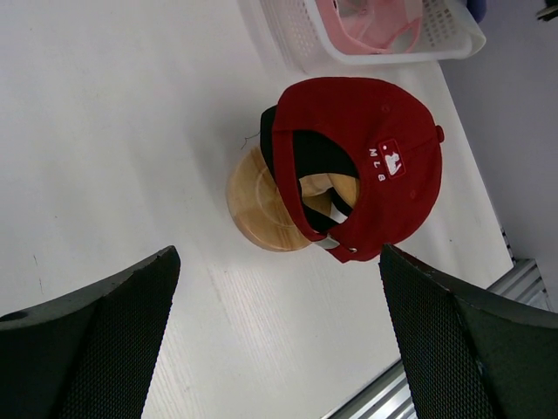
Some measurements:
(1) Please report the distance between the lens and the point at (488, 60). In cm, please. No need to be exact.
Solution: 72 centimetres
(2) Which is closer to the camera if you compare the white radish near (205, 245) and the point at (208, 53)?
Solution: no white radish in this image
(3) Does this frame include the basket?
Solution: yes
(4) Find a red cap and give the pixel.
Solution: (366, 157)
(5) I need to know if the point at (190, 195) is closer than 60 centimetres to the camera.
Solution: yes
